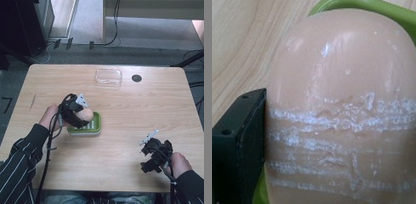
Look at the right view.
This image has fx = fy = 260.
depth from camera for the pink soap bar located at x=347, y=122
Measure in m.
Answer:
Somewhere near 0.072 meters.
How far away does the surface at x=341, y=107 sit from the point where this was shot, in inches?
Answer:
It's roughly 2.8 inches from the lens.
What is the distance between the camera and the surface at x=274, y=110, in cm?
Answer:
Maybe 7.8 centimeters.
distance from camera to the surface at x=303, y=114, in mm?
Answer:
Depth: 73 millimeters.
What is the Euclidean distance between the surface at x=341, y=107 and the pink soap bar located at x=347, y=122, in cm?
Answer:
About 0.5 centimeters, straight-line.
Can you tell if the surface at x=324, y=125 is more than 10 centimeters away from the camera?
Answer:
no
